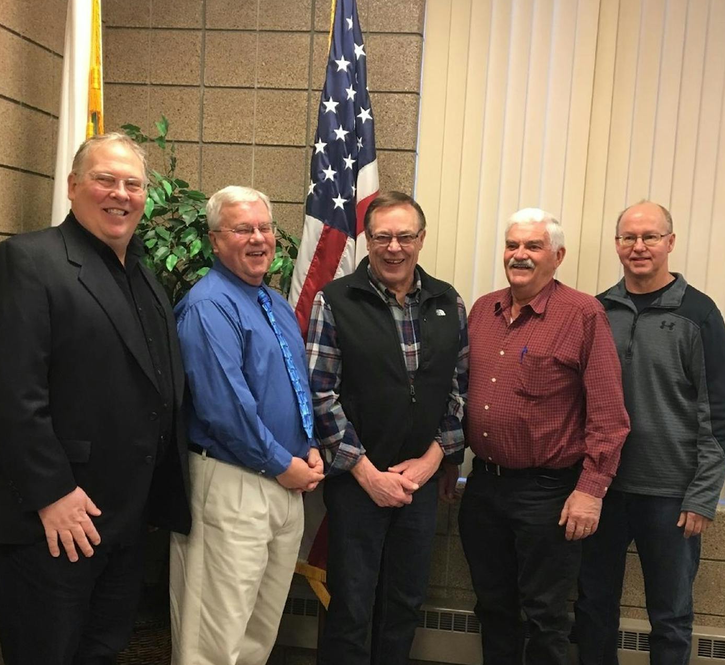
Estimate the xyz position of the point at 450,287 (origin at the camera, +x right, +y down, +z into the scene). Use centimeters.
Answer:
(28, -14, 237)

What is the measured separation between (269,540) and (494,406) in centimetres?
77

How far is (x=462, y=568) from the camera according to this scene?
2873 millimetres

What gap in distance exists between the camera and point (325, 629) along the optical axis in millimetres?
2300

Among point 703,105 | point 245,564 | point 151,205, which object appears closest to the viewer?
point 245,564

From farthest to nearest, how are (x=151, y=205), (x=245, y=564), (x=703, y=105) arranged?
(x=703, y=105)
(x=151, y=205)
(x=245, y=564)

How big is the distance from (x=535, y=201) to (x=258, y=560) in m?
1.72

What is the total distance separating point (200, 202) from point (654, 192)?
1.70 meters

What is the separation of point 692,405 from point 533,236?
724 mm

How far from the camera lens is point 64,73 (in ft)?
7.38

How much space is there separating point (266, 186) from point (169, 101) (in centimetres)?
51

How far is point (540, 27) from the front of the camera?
286cm

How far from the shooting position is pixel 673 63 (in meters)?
2.81

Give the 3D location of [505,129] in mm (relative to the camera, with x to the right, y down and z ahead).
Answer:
(557, -789, 2906)

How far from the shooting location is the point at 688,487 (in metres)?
2.28

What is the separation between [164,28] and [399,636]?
2379mm

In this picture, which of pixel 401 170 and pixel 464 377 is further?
pixel 401 170

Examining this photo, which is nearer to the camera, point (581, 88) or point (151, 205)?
point (151, 205)

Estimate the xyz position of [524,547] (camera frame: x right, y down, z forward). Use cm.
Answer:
(49, 66, 227)

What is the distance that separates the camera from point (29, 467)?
1.59 m

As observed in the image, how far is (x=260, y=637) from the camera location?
7.12 ft

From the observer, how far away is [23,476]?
5.25 ft
